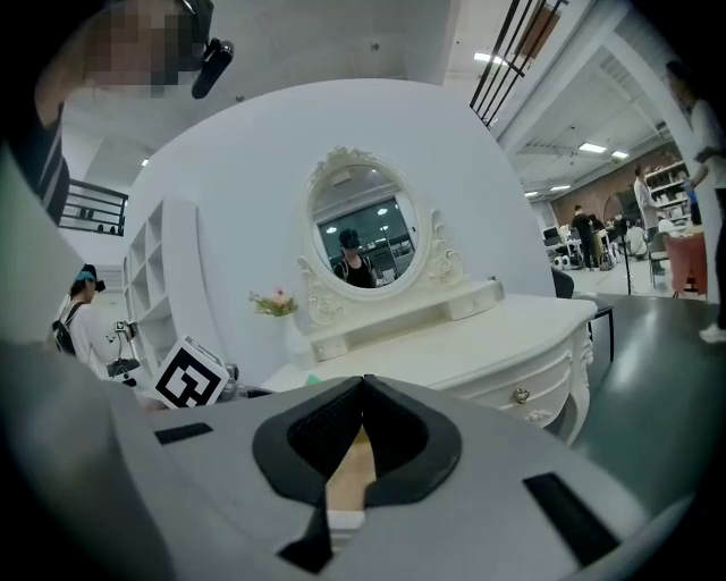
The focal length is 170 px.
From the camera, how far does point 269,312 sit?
2.118 ft

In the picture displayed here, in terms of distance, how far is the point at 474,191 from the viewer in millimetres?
614

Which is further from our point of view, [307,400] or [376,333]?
[376,333]

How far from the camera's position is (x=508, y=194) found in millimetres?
603

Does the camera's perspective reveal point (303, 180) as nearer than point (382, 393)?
No

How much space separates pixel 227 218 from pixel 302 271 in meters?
0.60

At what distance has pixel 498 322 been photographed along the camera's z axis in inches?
15.15

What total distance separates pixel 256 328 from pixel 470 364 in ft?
2.89

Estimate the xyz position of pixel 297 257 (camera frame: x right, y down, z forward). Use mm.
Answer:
(-288, -152, 712)

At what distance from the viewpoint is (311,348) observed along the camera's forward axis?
54.7 cm

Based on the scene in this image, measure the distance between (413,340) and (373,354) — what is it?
0.421 ft

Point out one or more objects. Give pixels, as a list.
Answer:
- knob (521,396)

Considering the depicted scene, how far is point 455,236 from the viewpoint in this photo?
2.054ft

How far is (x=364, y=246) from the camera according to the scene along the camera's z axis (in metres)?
0.70

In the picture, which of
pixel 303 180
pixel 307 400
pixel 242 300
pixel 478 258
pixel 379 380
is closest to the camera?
pixel 307 400

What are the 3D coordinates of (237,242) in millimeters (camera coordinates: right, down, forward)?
(-659, -259, 761)

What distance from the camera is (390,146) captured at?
63.9 cm

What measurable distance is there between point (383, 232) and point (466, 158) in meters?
0.56
